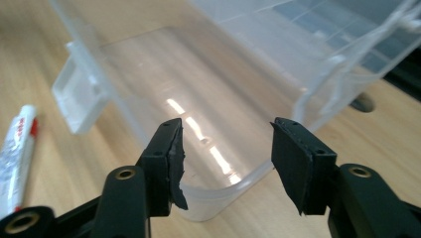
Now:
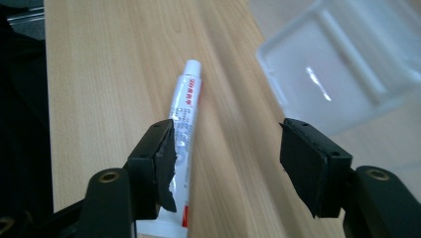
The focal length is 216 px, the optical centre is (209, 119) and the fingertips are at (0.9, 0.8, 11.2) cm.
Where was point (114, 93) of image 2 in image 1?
out of view
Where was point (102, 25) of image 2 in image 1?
out of view
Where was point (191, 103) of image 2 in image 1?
[21, 134]
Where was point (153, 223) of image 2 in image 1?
out of view
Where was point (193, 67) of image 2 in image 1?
[26, 110]
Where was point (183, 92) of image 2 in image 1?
[14, 128]
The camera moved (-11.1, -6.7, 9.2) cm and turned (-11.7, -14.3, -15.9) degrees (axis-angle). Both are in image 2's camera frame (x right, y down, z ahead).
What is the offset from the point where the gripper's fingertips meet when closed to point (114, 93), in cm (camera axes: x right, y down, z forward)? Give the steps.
Same point in image 1: out of view, so can't triangulate
Depth ≈ 18.5 cm
Right of the camera = (x - centre x) × depth / focal length = (114 - 209) × 18.5 / 216 = -8.1 cm
Down from the camera = (y - centre y) × depth / focal length = (93 - 119) × 18.5 / 216 = -2.2 cm
Offset = (right, down, depth) - fingertips = (-8.1, -2.2, 18.5) - (0.9, 0.8, 11.2) = (-9.0, -3.0, 7.3) cm
Between the fingers? no
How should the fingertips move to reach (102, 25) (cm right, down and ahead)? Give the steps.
Same point in image 1: out of view, so can't triangulate
Depth ≈ 21.6 cm
Right of the camera ≈ -10.8 cm
Down from the camera ≈ -9.6 cm
Offset = (right, down, depth) - fingertips = (-10.8, -9.6, 21.6) - (0.9, 0.8, 11.2) = (-11.7, -10.4, 10.4) cm
Between the fingers? no
